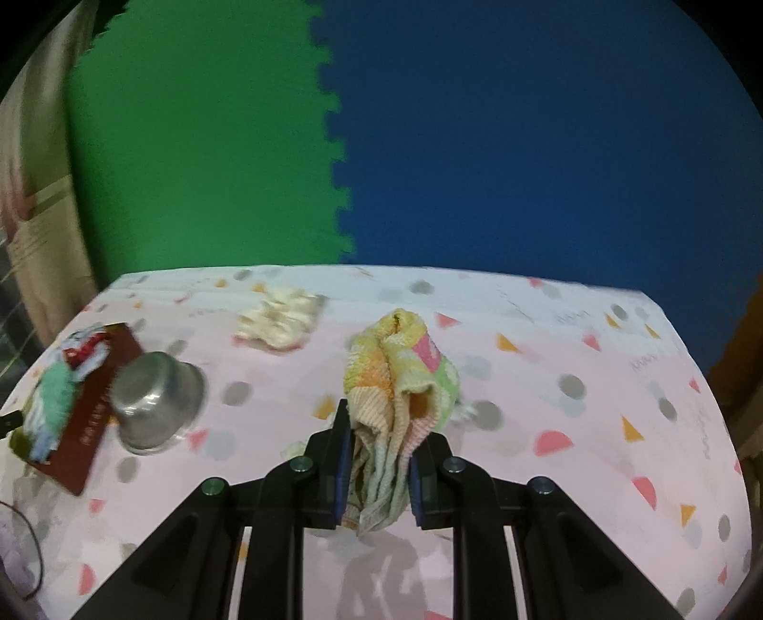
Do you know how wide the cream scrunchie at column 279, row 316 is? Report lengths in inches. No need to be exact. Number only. 3
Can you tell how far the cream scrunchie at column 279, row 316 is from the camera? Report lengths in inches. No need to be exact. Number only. 12
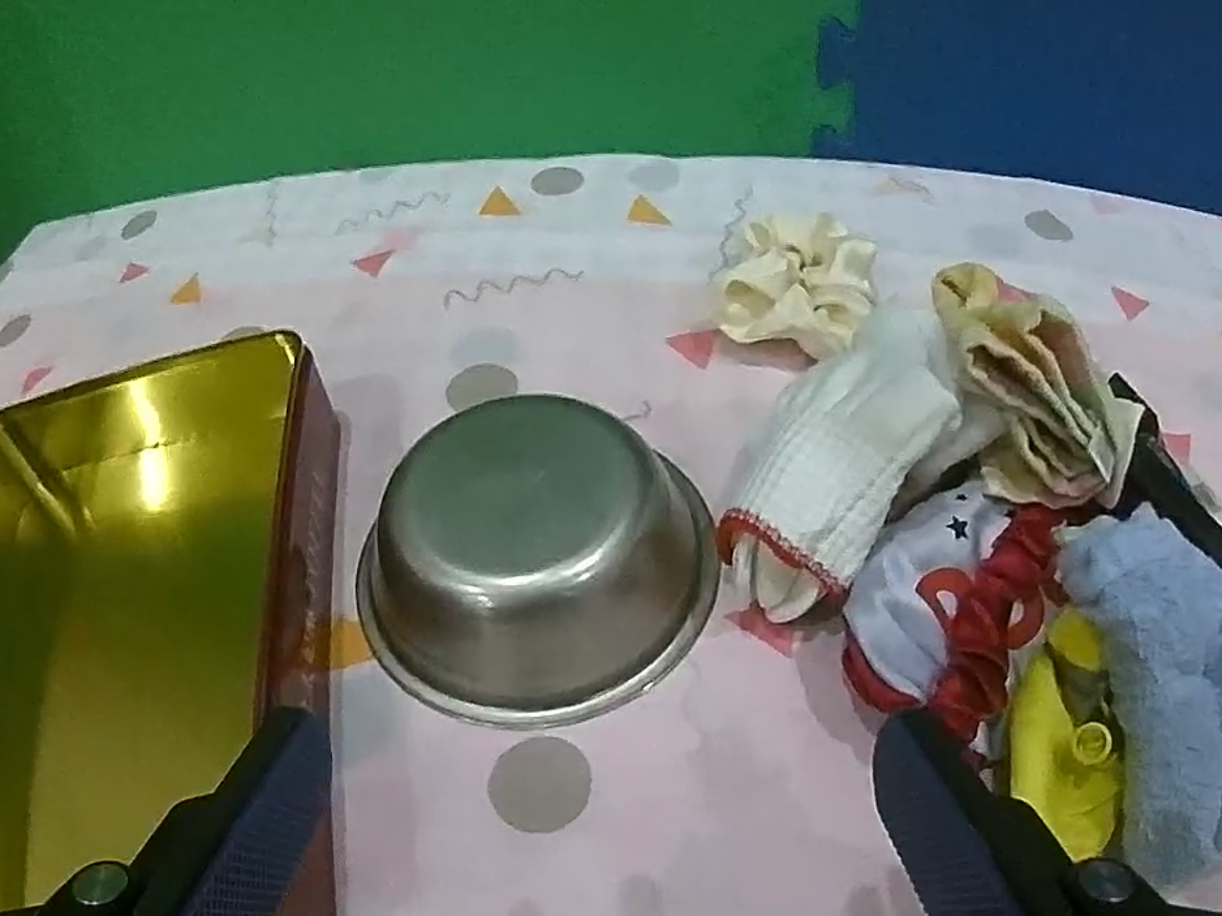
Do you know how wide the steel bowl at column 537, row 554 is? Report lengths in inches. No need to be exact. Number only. 4
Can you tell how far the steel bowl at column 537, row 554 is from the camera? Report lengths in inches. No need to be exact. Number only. 9
